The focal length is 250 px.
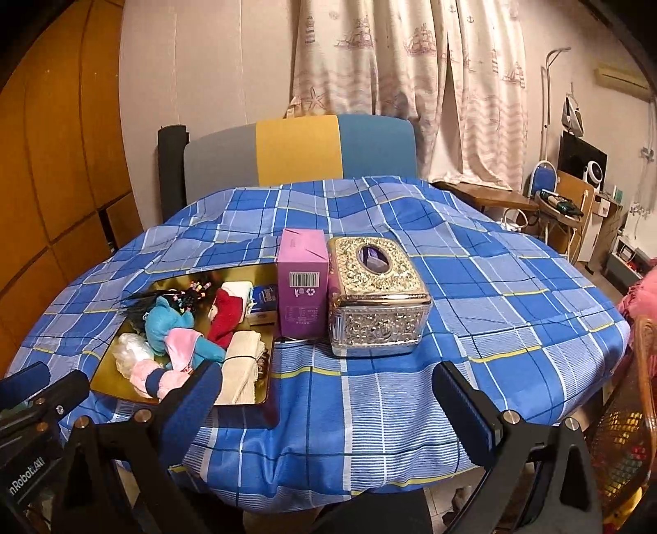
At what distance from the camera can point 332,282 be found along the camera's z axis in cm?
30.3

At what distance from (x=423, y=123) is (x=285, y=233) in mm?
1173

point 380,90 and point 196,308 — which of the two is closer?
point 196,308

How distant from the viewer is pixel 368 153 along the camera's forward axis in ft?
3.422

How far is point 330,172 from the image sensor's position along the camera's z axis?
105.4 cm

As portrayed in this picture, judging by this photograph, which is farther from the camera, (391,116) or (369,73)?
(391,116)

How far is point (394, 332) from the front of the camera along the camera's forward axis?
297 millimetres

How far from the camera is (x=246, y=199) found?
0.813 metres

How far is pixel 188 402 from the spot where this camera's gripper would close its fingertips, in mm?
75

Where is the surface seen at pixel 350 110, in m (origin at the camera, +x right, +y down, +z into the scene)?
(0.126, -0.921, 1.079)

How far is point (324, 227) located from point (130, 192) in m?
1.342

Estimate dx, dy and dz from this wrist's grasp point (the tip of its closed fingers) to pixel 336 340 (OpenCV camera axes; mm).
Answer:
(11, 28, 174)

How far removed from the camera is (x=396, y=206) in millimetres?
766

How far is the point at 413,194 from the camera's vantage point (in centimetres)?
79.7

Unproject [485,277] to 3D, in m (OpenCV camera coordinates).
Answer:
(0.355, -0.022, 0.482)

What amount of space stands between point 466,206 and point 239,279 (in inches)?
35.83

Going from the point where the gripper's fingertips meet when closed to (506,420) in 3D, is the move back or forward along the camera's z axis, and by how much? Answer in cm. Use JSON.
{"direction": "back", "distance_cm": 7.0}

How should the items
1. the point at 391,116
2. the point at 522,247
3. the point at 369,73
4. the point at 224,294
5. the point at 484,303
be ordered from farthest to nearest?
the point at 391,116, the point at 369,73, the point at 522,247, the point at 484,303, the point at 224,294

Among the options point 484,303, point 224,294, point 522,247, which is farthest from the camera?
point 522,247

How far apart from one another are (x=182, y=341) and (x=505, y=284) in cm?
61.9

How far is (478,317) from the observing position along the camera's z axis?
0.379 meters

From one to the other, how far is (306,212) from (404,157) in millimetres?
640

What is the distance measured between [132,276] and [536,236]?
92.48 inches

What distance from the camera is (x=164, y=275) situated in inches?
21.19

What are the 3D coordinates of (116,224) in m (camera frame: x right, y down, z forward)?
(-1.169, -0.350, 1.011)

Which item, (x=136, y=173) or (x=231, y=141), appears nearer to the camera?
(x=231, y=141)

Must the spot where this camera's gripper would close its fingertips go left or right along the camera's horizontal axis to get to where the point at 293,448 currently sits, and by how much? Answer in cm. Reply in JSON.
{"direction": "left", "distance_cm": 3.4}
